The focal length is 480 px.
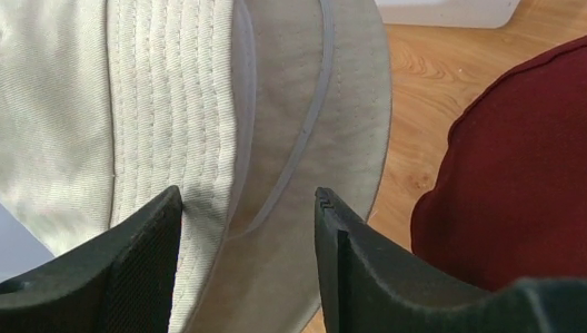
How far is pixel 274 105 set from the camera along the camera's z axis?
15.8 cm

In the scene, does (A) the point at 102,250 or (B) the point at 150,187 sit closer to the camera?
(A) the point at 102,250

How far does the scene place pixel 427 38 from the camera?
1.917 feet

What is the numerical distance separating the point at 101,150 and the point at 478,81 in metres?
0.433

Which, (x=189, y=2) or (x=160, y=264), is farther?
(x=189, y=2)

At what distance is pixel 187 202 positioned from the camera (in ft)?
0.475

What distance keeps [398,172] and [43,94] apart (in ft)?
1.378

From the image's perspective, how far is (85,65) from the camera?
157 mm

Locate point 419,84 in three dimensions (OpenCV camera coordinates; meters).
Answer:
(0.146, -0.096, 0.559)

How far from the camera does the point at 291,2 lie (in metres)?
0.166

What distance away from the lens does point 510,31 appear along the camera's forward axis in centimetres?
49.3

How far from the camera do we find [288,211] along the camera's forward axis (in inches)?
6.46

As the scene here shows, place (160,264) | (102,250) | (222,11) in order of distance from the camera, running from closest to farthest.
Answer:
(102,250) < (160,264) < (222,11)

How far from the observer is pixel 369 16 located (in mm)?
174

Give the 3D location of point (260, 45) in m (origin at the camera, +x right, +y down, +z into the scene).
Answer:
(-0.011, -0.041, 0.157)

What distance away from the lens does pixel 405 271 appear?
0.278 feet

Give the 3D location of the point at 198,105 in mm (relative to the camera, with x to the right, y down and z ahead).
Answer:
(-29, -18, 141)

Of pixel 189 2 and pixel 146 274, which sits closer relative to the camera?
pixel 146 274

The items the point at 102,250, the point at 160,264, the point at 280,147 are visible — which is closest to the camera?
the point at 102,250

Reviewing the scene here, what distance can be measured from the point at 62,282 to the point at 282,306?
104 mm

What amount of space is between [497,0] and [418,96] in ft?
0.431

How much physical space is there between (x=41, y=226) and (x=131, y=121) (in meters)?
0.076

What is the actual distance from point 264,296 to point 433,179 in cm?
35.5
